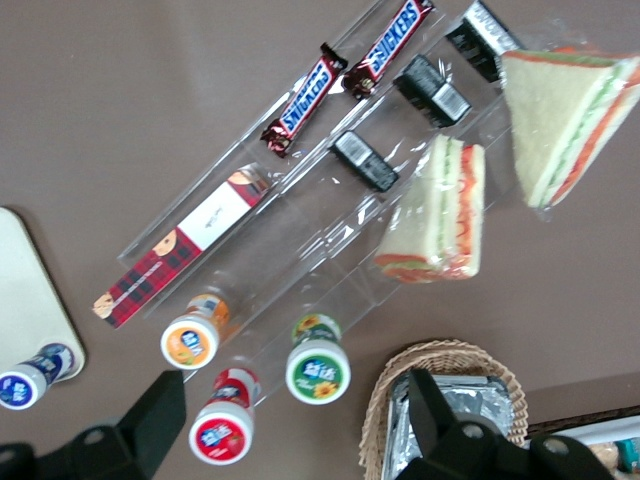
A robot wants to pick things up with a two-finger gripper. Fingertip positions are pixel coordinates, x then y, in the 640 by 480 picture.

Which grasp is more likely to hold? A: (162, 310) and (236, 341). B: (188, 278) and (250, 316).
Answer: A

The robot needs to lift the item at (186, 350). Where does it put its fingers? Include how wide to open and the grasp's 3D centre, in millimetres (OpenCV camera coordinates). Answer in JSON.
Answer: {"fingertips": [[166, 313], [227, 349]], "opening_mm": 76, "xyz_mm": [-137, 98, 413]}

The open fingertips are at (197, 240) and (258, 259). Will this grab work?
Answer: No

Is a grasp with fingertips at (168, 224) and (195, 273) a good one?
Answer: Yes

